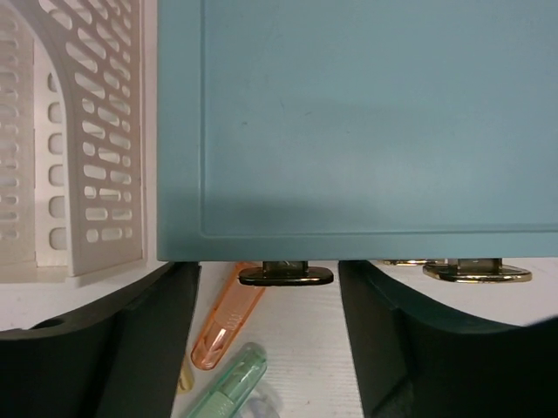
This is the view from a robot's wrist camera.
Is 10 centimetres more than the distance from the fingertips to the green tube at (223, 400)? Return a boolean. False
